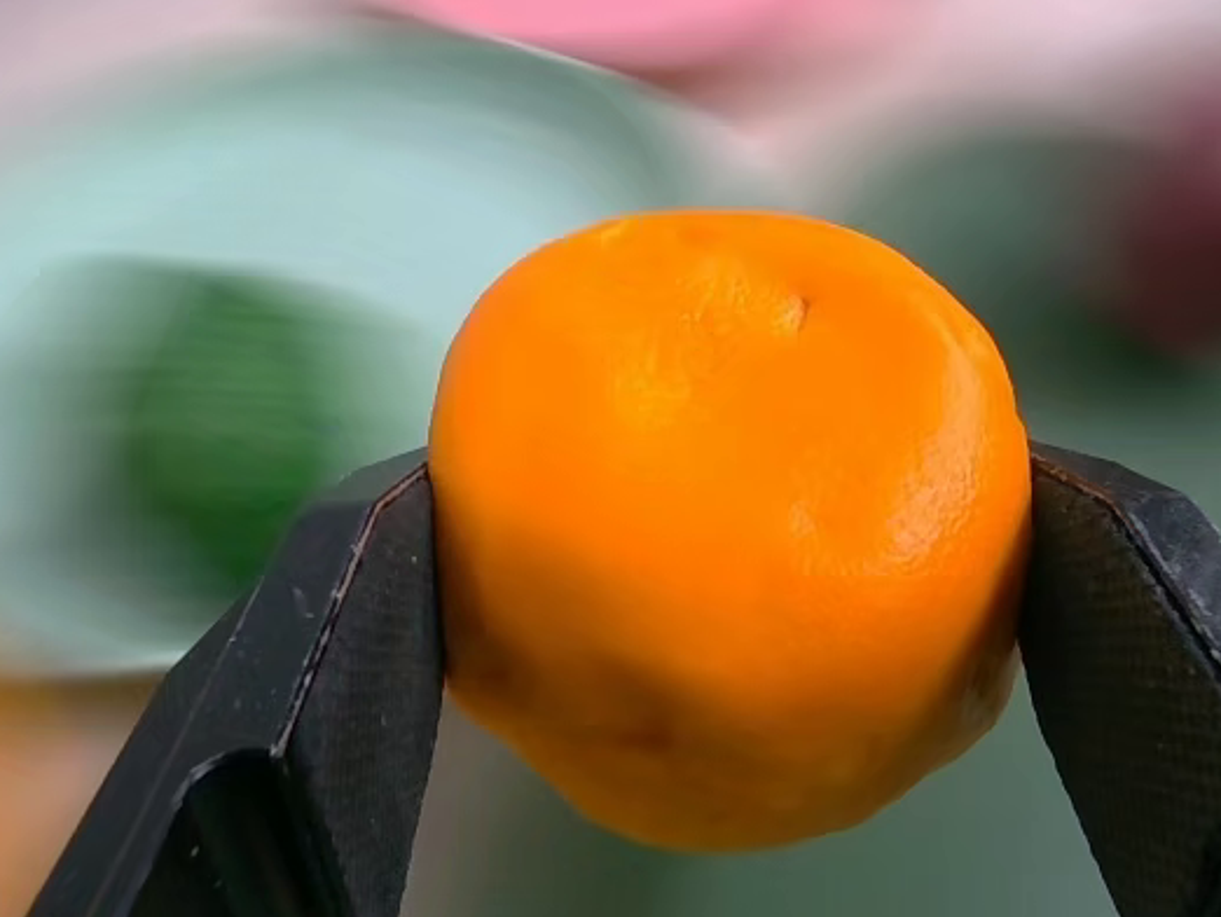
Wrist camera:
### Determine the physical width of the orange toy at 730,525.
2.2 inches

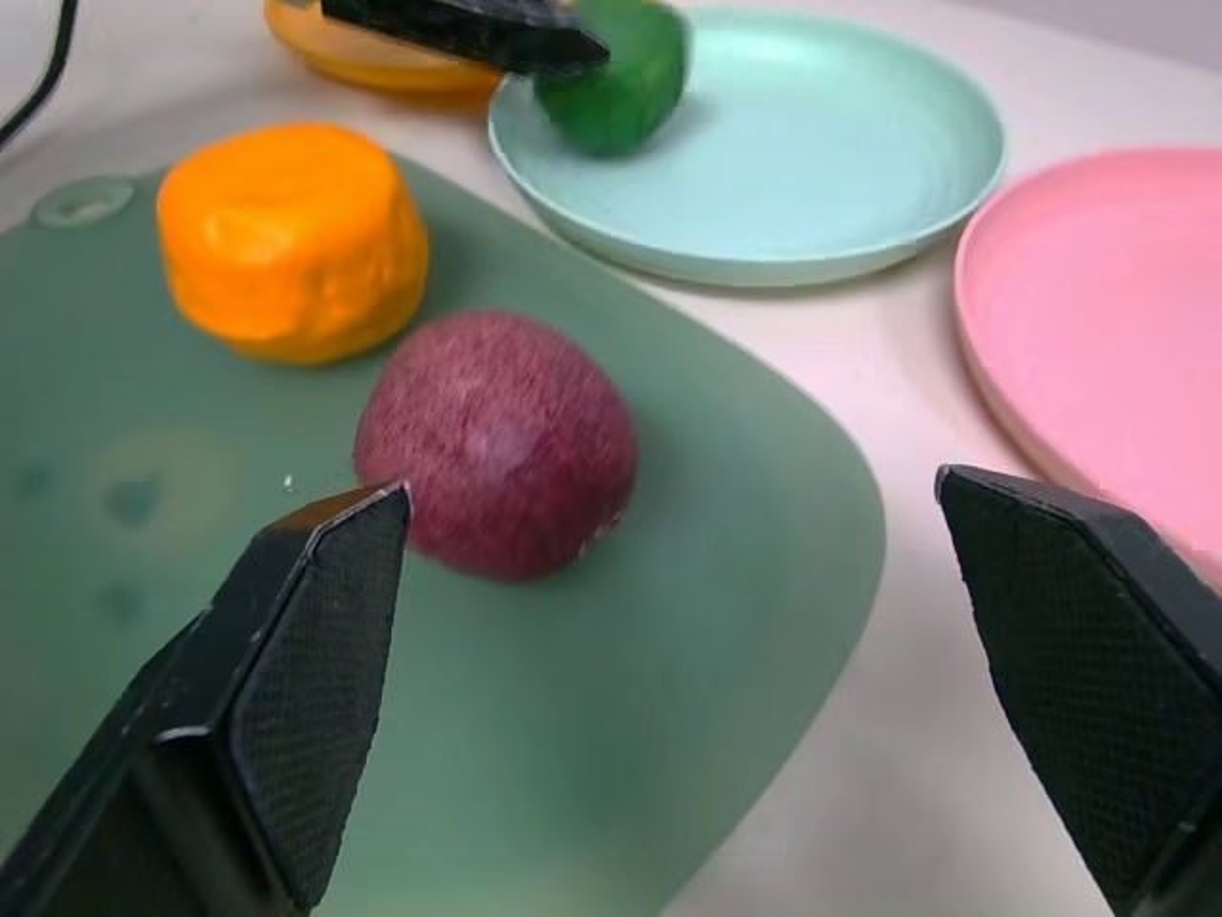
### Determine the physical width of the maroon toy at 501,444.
2.3 inches

